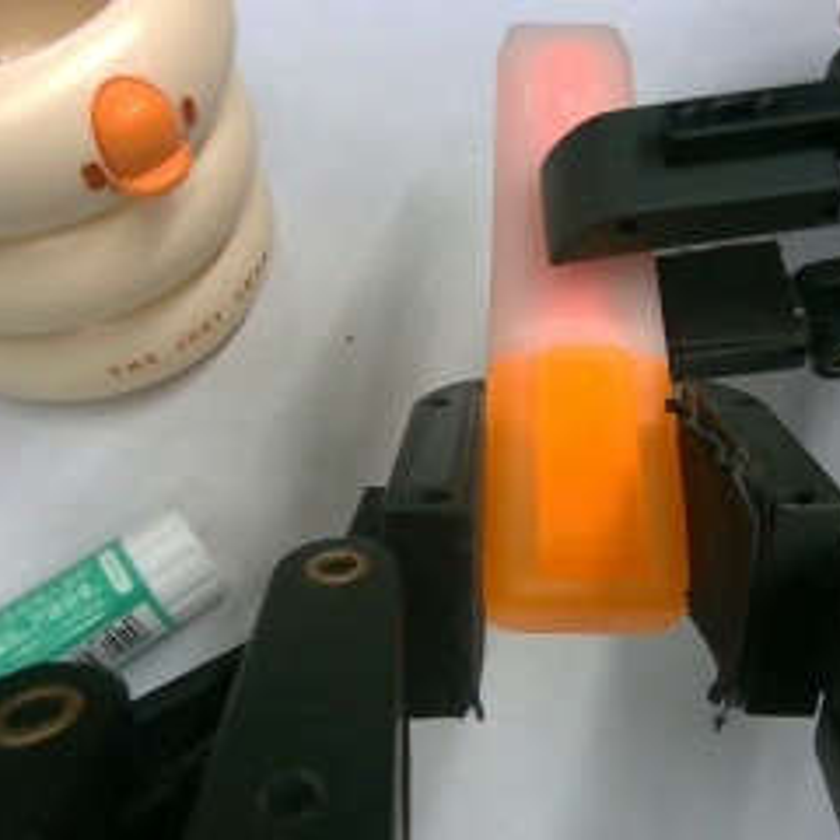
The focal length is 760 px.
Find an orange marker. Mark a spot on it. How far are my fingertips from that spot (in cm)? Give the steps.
Where the fingertips would meet: pixel (575, 471), depth ~ 11.4 cm
Orange marker: pixel (586, 516), depth ~ 8.4 cm
Forward = object depth - fingertip depth = 8.4 - 11.4 = -3.0 cm
Right of the fingertips ~ -0.1 cm
Down from the fingertips ~ 0.3 cm
Straight-line distance = sqrt(forward**2 + right**2 + down**2) = sqrt((-3.0)**2 + (-0.1)**2 + 0.3**2) = 3.0 cm
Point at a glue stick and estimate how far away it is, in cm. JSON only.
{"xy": [141, 586], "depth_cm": 16.6}
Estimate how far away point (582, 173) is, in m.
0.093
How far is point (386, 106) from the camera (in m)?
0.270
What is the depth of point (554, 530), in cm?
8.3
